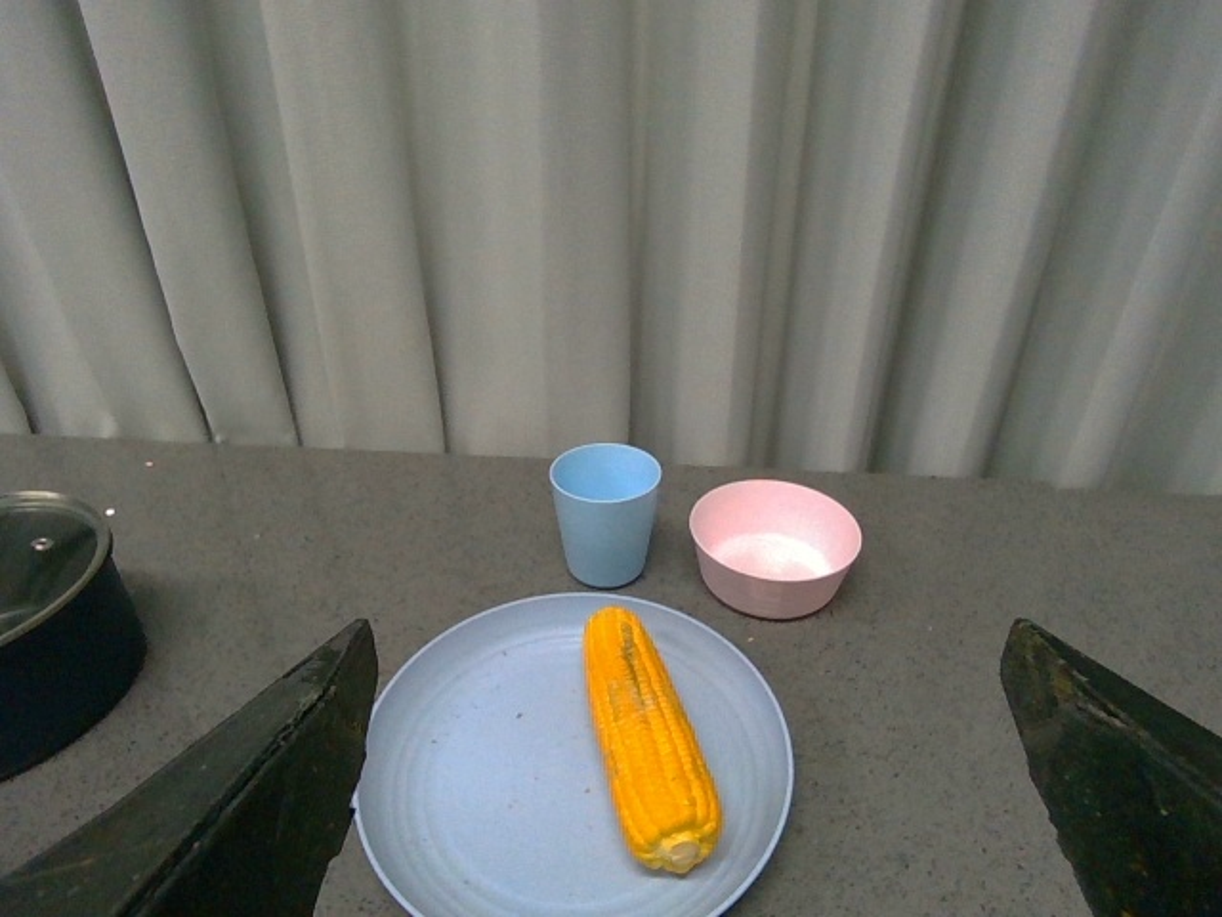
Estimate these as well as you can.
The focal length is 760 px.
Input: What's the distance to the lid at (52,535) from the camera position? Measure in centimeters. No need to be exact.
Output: 49
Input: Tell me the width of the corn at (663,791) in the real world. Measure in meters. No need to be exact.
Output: 0.05
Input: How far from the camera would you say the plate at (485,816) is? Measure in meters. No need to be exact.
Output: 0.39
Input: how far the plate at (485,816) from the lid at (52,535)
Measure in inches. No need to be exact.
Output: 14
